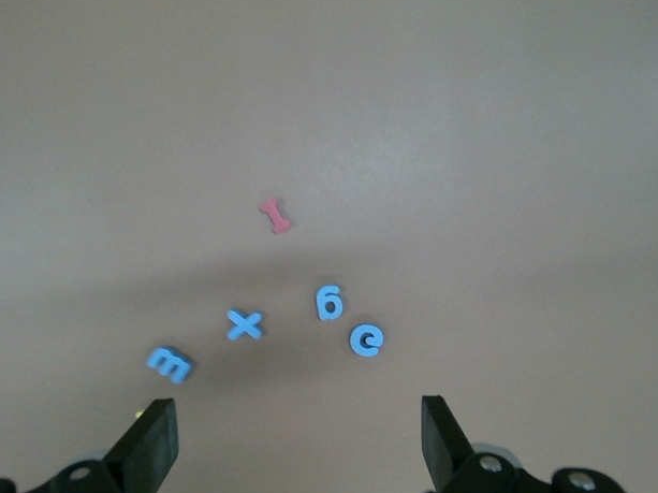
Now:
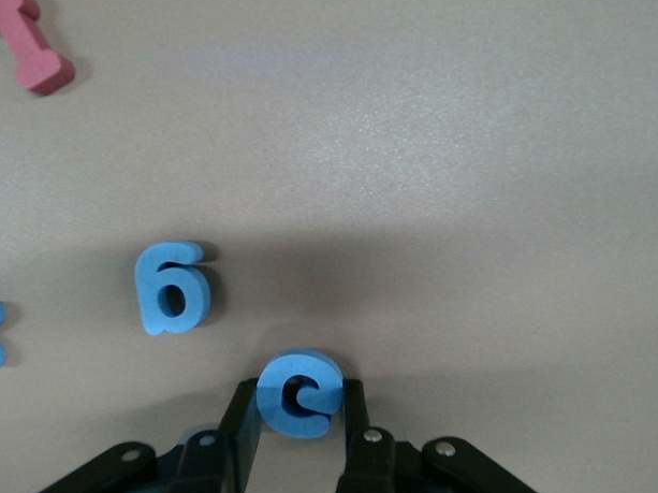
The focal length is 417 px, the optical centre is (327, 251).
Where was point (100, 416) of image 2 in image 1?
[298, 353]
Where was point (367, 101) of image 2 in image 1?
[397, 231]
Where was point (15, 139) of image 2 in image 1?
[267, 249]
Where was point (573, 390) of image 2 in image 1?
[477, 332]
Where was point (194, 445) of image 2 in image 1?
on the gripper
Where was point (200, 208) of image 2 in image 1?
[337, 272]
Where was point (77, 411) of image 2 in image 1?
[290, 352]
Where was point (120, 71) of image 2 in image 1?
[307, 224]
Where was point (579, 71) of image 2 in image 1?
[471, 218]
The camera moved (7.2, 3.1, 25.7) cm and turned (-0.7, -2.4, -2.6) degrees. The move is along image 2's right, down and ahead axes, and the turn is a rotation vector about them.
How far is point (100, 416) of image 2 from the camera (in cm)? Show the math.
Match in image 1: (298, 353)
Lens distortion: small
Corrected for the turn = (298, 353) rotated by (0.7, 2.4, 2.6) degrees = (311, 346)
Parallax in x = 311 − 100 = 211 px
Pixels from centre = 311 − 327 = -16 px
Depth = (focal length × move right − pixels from centre × move ahead) ÷ parallax = (417 × 7.2 − (-16) × 25.7) ÷ 211 = (3002.4 − (-411.2)) ÷ 211 = 3413.6 ÷ 211 = 16.2 cm
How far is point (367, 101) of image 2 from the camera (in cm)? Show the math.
Match in image 1: (397, 231)
Lens distortion: small
Corrected for the turn = (397, 231) rotated by (0.7, 2.4, 2.6) degrees = (416, 229)
Parallax in y = 229 − 101 = 128 px
Pixels from centre = 229 − 251 = -22 px
Depth = (focal length × move down − pixels from centre × move ahead) ÷ parallax = (417 × 3.1 − (-22) × 25.7) ÷ 128 = (1292.7 − (-565.4)) ÷ 128 = 1858.1 ÷ 128 = 14.5 cm
